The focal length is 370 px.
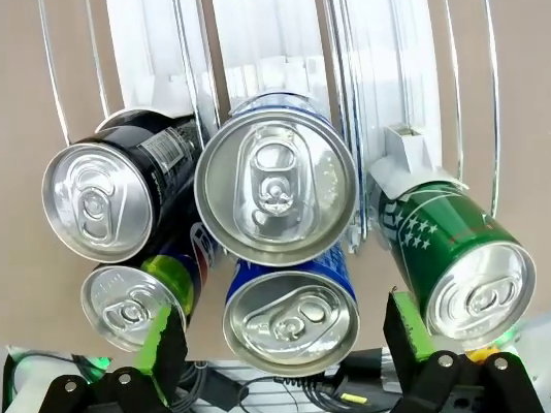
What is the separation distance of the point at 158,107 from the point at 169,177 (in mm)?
100

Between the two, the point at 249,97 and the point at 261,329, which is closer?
the point at 261,329

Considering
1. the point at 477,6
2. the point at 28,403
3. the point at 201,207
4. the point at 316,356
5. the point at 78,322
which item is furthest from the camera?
the point at 28,403

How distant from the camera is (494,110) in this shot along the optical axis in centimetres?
23.6

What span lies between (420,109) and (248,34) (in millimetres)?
124

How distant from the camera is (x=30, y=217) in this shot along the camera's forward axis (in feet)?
0.927

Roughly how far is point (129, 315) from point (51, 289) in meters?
0.215

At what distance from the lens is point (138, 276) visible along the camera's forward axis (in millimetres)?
150

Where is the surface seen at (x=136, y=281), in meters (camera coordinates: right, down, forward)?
(-0.059, 0.032, 0.151)

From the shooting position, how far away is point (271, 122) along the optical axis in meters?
0.110

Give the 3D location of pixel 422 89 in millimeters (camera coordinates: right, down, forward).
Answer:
(99, -78, 229)

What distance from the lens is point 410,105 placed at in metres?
0.233

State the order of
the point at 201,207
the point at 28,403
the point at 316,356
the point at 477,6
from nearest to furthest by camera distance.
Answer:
the point at 201,207 → the point at 316,356 → the point at 477,6 → the point at 28,403

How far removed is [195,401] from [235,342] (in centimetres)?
51.5

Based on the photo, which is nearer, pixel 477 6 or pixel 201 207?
pixel 201 207

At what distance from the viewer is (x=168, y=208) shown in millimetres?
165

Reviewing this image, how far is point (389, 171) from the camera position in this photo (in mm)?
215

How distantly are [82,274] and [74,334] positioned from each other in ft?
0.272

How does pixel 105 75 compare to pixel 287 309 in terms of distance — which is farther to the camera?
pixel 105 75

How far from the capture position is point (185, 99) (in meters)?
0.235

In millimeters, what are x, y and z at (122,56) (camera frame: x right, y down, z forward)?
(-104, -103, 226)

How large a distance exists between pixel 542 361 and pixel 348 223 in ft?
1.697

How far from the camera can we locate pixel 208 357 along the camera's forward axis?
1.081 feet
